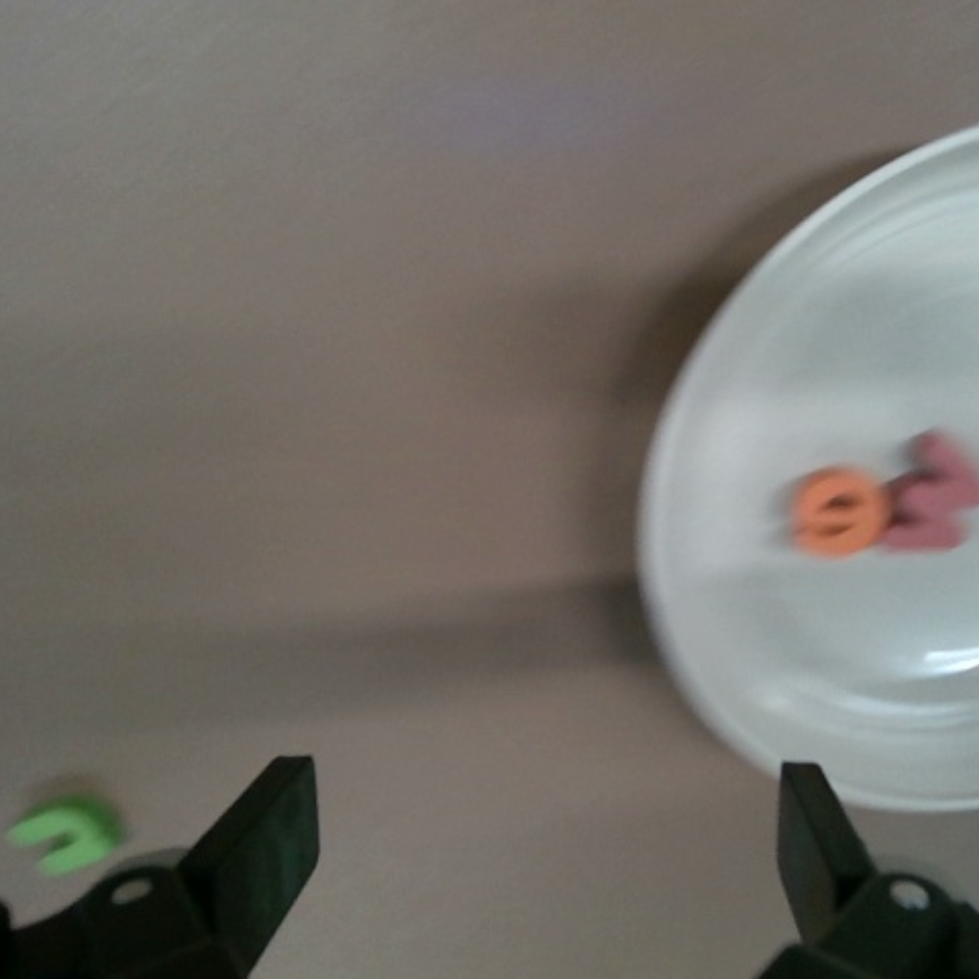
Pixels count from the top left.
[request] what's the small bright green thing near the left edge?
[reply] A curved foam-like piece, maybe a letter
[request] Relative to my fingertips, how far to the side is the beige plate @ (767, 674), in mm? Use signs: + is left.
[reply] -60
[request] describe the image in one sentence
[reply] A slightly blurry gripper view of a brownish-grey surface with a white plate on the right holding an orange and a dark pink character-shaped piece, and a green curved piece at lower left.
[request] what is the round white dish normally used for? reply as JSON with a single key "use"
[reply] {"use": "holding or serving food"}
